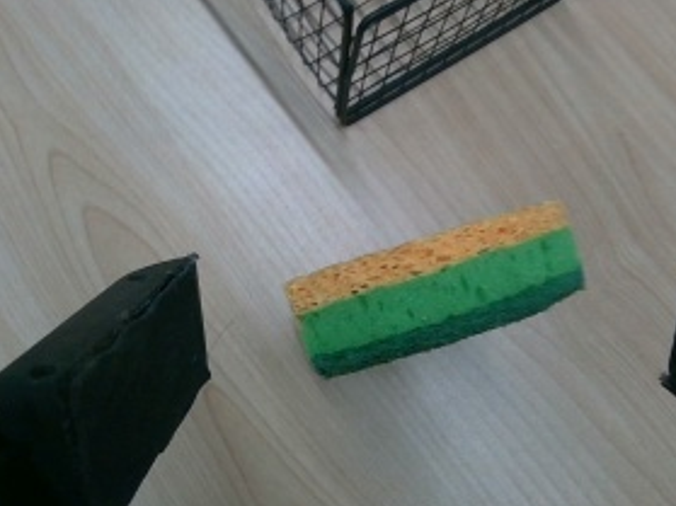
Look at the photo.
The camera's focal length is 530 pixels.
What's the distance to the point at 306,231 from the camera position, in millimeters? Approx. 228 millimeters
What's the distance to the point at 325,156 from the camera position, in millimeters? Approx. 236 millimeters
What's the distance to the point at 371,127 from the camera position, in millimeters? Approx. 241 millimeters
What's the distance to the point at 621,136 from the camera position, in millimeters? Approx. 248 millimeters
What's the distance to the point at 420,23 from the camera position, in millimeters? Approx. 252 millimeters
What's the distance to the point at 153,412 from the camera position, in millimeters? Approx. 79 millimeters
